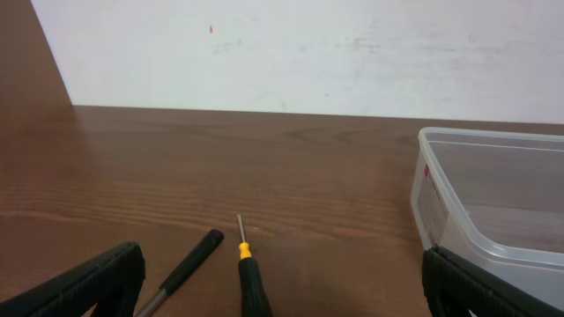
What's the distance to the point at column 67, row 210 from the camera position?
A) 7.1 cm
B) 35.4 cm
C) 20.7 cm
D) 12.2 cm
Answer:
B
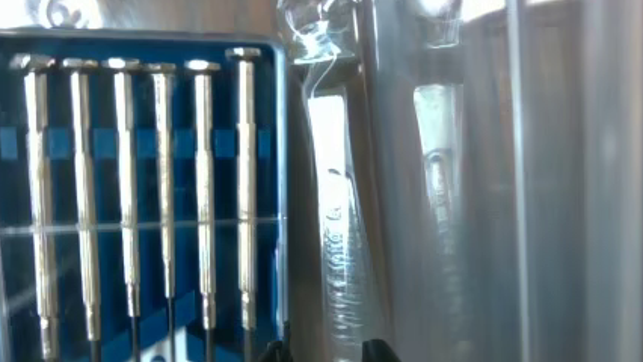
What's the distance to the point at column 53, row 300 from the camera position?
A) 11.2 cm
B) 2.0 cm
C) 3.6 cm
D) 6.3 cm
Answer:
A
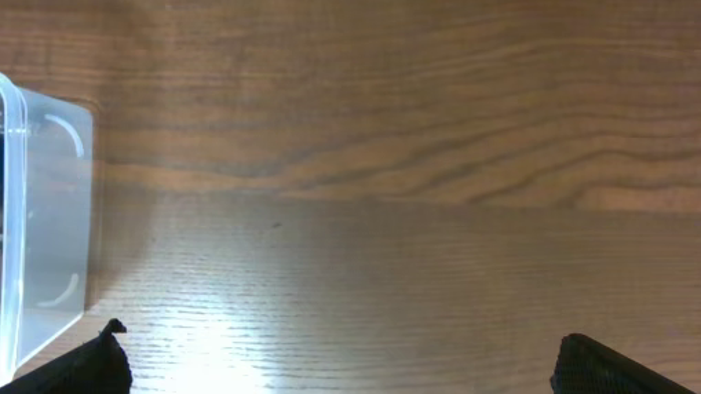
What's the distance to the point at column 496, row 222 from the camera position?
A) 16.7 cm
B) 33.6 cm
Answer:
B
